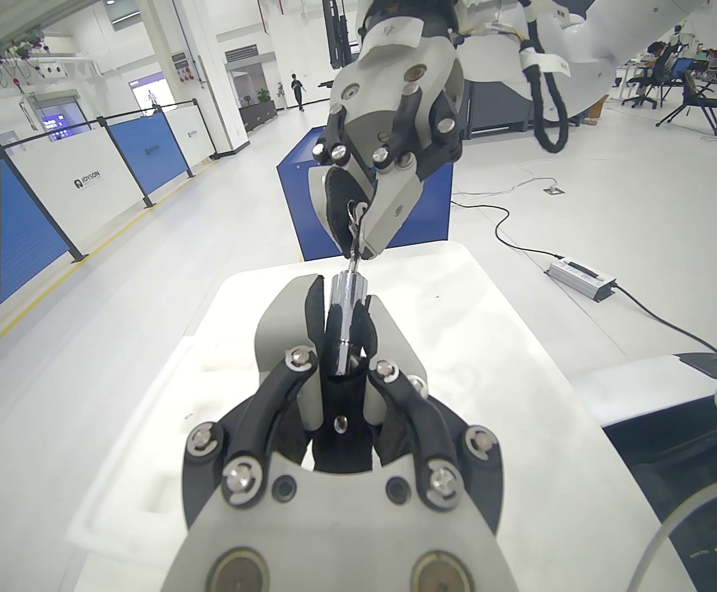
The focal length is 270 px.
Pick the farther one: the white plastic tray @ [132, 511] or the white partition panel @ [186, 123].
The more distant is the white partition panel.
